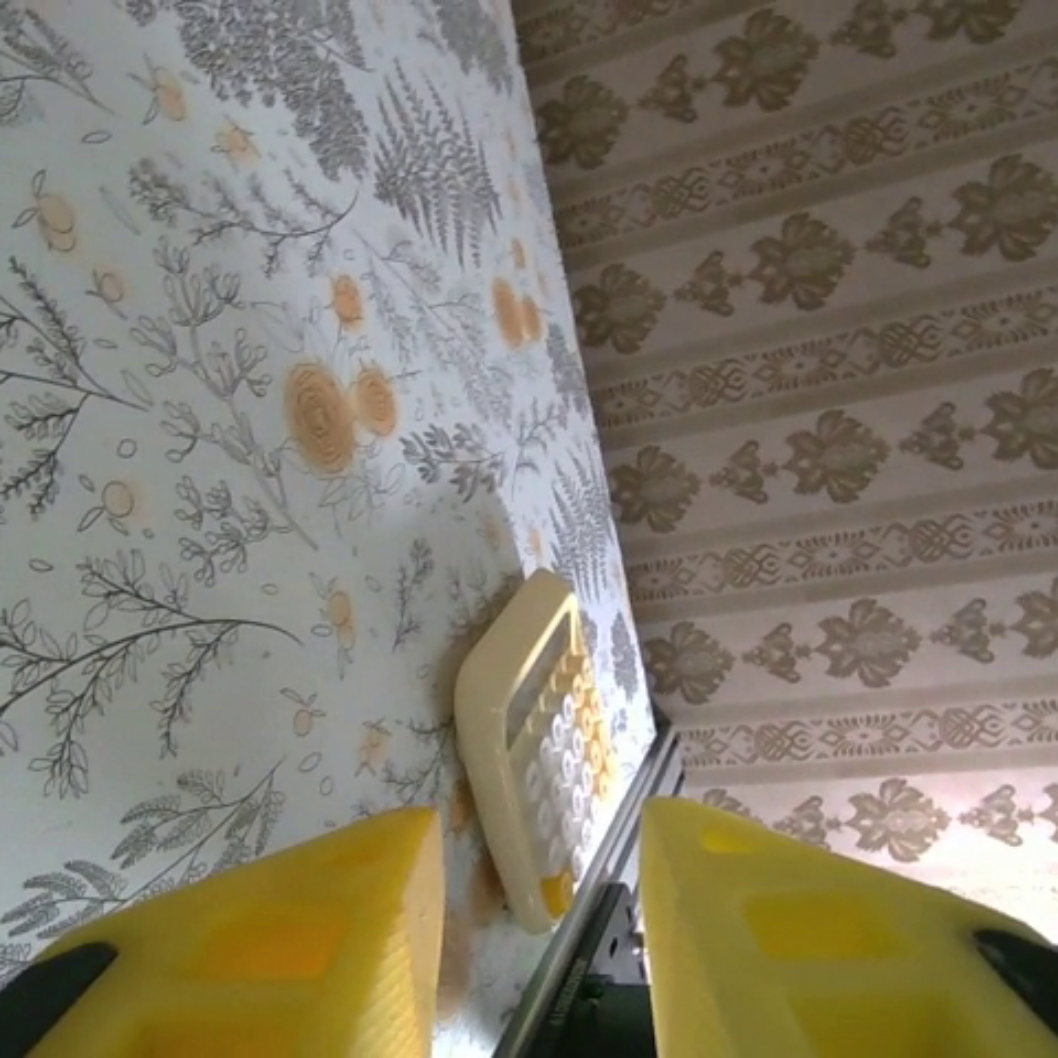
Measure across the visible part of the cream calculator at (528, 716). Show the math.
Real size ≈ 12.9 cm
Endpoints: (503, 611), (572, 901)
Apparent size = √((572 − 503)² + (901 − 611)²) = 298 px
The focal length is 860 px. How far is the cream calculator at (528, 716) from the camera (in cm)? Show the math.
Depth = focal length × real size ÷ apparent size = 860 × 12.9 ÷ 298 = 37.2 cm
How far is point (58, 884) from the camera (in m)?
0.177
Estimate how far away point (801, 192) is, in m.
0.603
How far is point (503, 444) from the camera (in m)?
0.449
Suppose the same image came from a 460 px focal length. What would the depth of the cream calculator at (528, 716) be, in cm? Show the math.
Depth = focal length × real size ÷ apparent size = 460 × 12.9 ÷ 298 = 19.9 cm
